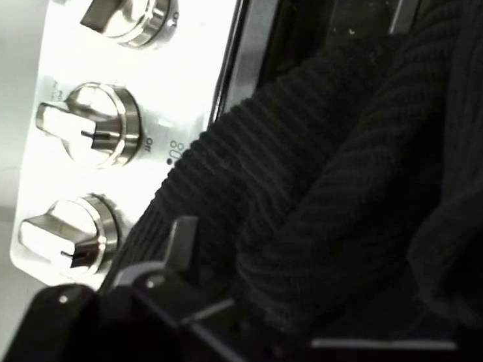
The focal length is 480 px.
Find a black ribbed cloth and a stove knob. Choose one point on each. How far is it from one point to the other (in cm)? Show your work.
Black ribbed cloth: at (406, 177), depth ~ 15.8 cm
Stove knob: at (70, 235), depth ~ 26.7 cm
Difference in the image plane ~ 15.3 cm
Depth difference = 26.7 - 15.8 = 10.9 cm
Distance = sqrt(difference in the image plane**2 + depth difference**2) = sqrt(15.3**2 + 10.9**2) = 18.8 cm
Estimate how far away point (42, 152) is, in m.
0.31
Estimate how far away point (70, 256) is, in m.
0.26
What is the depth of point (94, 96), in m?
0.27
